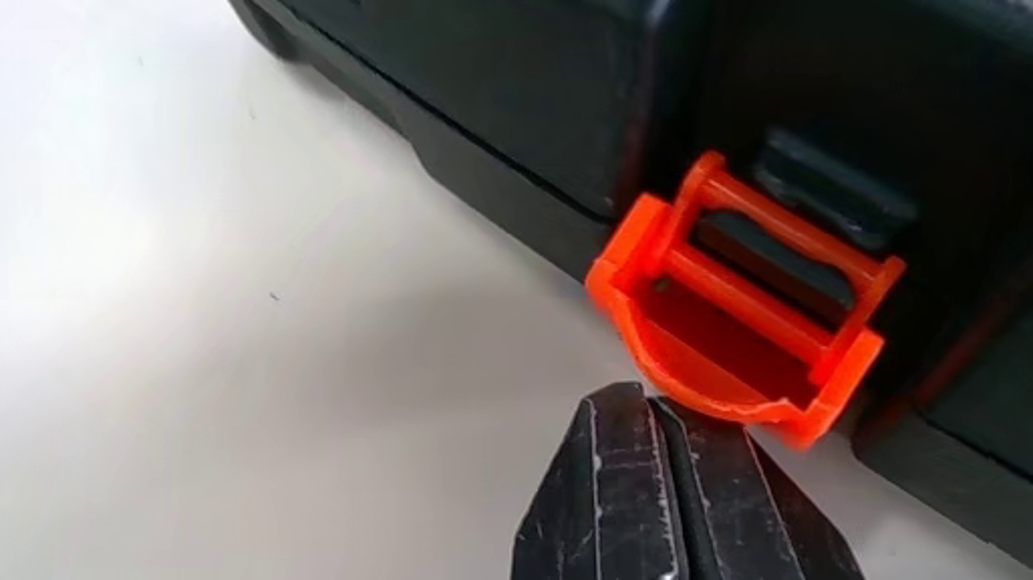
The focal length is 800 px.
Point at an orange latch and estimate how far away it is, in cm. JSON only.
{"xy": [814, 363], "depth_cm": 7.9}
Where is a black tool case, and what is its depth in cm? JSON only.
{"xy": [997, 97], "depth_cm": 6.4}
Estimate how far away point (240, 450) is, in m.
0.114
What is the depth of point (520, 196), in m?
0.100
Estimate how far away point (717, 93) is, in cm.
8.0
